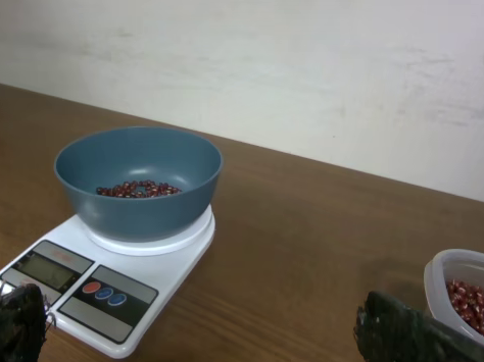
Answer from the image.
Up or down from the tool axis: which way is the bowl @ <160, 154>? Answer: In the gripper frame, pointing straight at the bowl @ <160, 154> requires the gripper to move down.
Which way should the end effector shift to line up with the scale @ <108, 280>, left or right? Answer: I'd say left.
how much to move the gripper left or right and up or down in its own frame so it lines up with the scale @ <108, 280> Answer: The gripper should go 9.0 centimeters left and 13.4 centimeters down.
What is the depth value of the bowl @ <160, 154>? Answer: Maybe 41.5 centimeters.
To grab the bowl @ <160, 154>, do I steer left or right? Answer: I'd say left.
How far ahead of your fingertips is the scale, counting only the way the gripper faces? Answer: 16.4 centimeters or so.
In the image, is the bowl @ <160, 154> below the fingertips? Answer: No.
